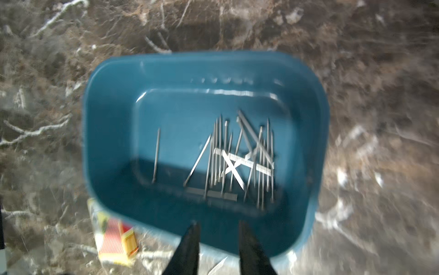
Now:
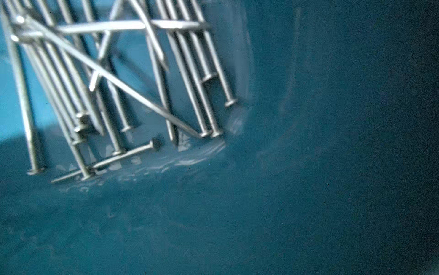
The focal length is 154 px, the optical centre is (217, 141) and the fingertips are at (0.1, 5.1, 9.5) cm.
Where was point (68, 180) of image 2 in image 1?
[195, 194]
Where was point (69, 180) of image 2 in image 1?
[195, 194]
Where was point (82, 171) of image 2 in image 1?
[204, 195]
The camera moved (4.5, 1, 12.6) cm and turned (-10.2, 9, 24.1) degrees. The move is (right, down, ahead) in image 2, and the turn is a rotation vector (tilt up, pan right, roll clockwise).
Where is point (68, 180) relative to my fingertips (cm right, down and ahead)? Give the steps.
Same point in image 1: (195, 194)
Lens distortion: small
Corrected for the turn = (195, 194) rotated by (10.2, -9, -24.1) degrees = (190, 176)
Disparity in x = 190 − 68 = 122 px
Pixels from centre = 190 − 217 = -27 px
Depth = (focal length × move right − pixels from centre × move ahead) / disparity = (154 × 4.5 − (-27) × 12.6) / 122 = (693 − (-340.2)) / 122 = 1033.2 / 122 = 8.5 cm
Right of the camera = (x − centre x) × depth / focal length = (68 − 217) × 8.5 / 154 = -8.2 cm
Down from the camera = (y − centre y) × depth / focal length = (180 − 141) × 8.5 / 154 = 2.2 cm
Offset = (right, down, depth) − fingertips = (-8.2, 2.2, 8.5) − (0.1, 5.1, 9.5) = (-8.3, -2.9, -1.0) cm
Between the fingers? no
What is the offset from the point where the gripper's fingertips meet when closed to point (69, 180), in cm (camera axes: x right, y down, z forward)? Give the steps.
Same point in image 1: (195, 194)
Lens distortion: small
Corrected for the turn = (195, 194) rotated by (10.2, -9, -24.1) degrees = (190, 176)
Disparity in x = 190 − 69 = 121 px
Pixels from centre = 190 − 217 = -27 px
Depth = (focal length × move right − pixels from centre × move ahead) / disparity = (154 × 4.5 − (-27) × 12.6) / 121 = (693 − (-340.2)) / 121 = 1033.2 / 121 = 8.5 cm
Right of the camera ≈ -8.2 cm
Down from the camera ≈ 2.0 cm
Offset = (right, down, depth) − fingertips = (-8.2, 2.0, 8.5) − (0.1, 5.1, 9.5) = (-8.3, -3.1, -1.0) cm
Between the fingers? no
